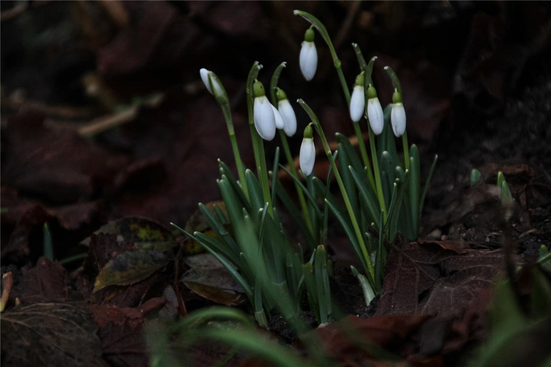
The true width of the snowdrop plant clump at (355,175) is 0.15 m.
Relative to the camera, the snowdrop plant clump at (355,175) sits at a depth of 0.47 m.
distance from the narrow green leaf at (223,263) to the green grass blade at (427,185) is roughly 0.11 m
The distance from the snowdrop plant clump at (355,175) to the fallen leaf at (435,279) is 0.06 m.
